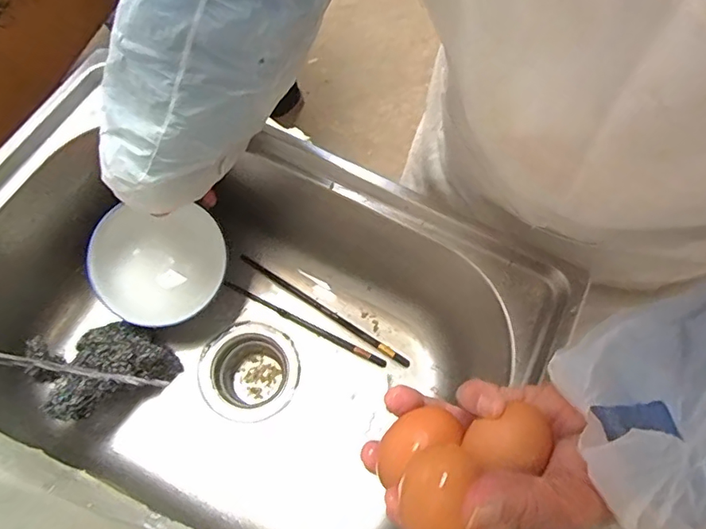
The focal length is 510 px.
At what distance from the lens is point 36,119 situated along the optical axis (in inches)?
18.59

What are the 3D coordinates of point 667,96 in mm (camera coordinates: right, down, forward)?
(101, -54, 165)

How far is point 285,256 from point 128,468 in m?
0.283

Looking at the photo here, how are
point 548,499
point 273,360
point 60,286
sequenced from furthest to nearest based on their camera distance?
point 273,360 → point 60,286 → point 548,499

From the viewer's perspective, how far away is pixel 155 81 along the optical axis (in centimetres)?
36.4

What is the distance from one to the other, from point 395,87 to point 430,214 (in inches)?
41.84

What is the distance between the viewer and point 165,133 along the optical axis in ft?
1.270

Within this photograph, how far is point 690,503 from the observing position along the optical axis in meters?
0.224

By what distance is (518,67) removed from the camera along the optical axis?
8.48 inches

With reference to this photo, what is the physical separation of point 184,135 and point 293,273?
0.266 m

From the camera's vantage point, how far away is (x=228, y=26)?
12.75 inches

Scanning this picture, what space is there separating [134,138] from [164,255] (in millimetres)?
188

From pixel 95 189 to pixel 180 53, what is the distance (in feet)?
0.854

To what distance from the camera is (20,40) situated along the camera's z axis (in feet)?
2.806

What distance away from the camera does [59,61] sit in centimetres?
99.4

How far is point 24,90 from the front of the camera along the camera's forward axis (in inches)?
36.79

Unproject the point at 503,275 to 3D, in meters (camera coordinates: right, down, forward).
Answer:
(0.135, 0.010, 0.457)

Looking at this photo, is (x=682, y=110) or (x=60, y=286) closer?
(x=682, y=110)

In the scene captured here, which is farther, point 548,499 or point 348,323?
point 348,323

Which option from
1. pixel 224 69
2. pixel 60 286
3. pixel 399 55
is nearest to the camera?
pixel 224 69

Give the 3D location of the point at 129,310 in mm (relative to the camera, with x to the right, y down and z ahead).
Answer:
(-235, 49, 538)

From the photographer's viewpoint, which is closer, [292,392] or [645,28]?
[645,28]

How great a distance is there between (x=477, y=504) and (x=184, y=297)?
17.45 inches
